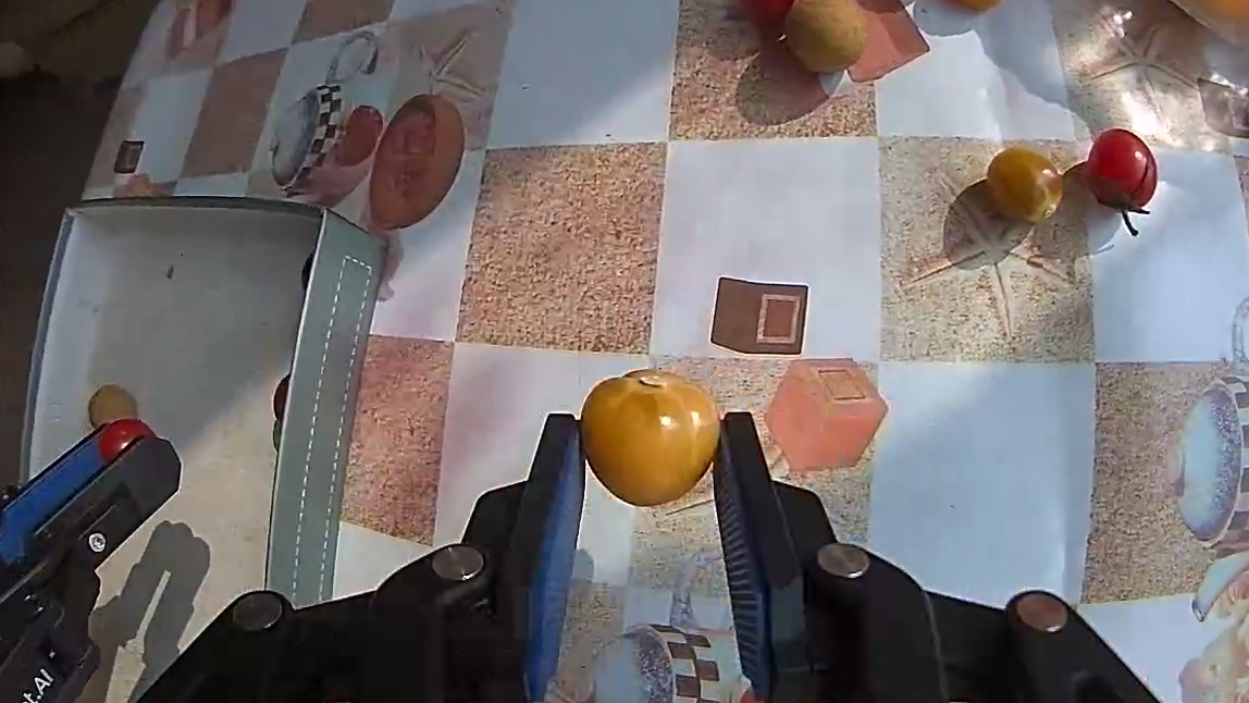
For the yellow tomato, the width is 2 cm.
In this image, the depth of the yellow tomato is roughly 11 cm.
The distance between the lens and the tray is 19 cm.
